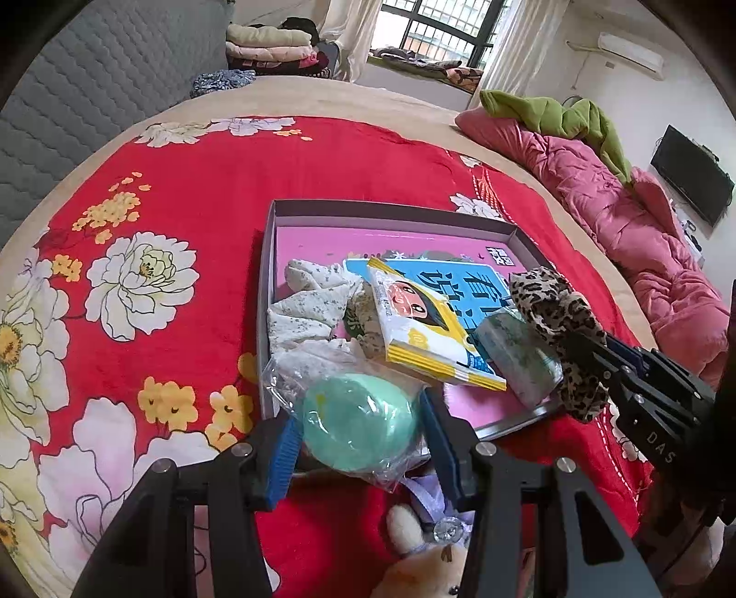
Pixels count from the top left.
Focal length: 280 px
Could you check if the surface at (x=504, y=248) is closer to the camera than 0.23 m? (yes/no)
No.

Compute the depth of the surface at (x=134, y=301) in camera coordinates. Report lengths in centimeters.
15.2 cm.

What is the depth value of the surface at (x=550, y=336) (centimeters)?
14.7 cm.

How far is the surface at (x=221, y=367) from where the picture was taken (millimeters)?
151 mm.

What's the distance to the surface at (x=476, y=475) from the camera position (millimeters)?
68 mm.

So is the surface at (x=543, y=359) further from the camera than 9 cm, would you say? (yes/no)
Yes.

